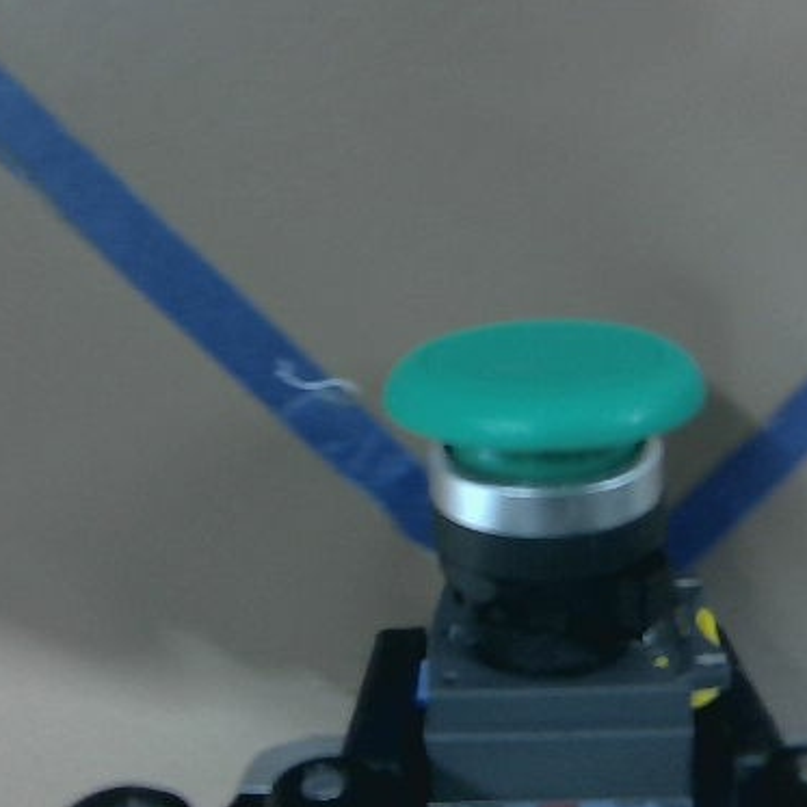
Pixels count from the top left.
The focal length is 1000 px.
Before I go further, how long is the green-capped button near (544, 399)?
4.2 cm
